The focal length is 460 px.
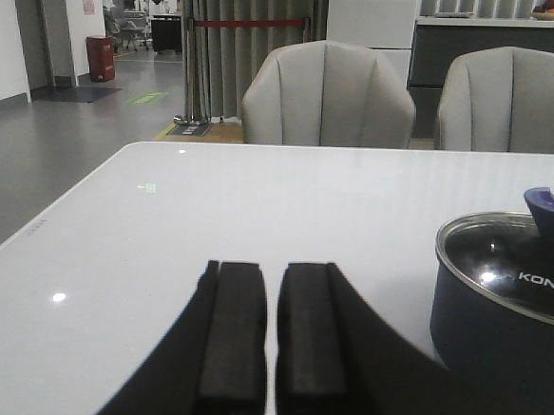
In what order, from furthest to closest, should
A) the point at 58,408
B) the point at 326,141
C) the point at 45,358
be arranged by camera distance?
the point at 326,141
the point at 45,358
the point at 58,408

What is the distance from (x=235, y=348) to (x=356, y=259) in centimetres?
44.7

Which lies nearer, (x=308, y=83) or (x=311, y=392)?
(x=311, y=392)

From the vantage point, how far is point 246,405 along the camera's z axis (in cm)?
7.2

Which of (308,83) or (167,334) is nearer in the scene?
(167,334)

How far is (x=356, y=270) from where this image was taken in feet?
1.635

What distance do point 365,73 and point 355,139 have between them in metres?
0.181

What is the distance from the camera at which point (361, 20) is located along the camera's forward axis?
275.9 cm

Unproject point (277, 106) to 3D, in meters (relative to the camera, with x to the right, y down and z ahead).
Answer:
(0.000, -0.277, 1.267)

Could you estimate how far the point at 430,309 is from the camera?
1.430ft

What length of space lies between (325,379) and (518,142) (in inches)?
54.79

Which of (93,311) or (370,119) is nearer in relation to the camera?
(93,311)

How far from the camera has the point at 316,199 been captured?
0.672 m

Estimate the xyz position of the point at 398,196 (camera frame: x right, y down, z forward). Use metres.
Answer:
(0.180, -0.017, 0.691)

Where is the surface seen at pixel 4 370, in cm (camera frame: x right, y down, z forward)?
(-20.4, 12.2, 35.6)

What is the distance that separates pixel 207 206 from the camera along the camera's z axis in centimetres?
64.1

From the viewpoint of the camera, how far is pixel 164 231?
0.570 meters

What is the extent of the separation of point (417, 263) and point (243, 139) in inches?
32.34

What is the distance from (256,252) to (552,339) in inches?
12.06

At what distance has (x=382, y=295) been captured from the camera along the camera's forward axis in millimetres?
453

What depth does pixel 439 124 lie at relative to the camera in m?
1.206

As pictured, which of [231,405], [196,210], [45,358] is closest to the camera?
[231,405]
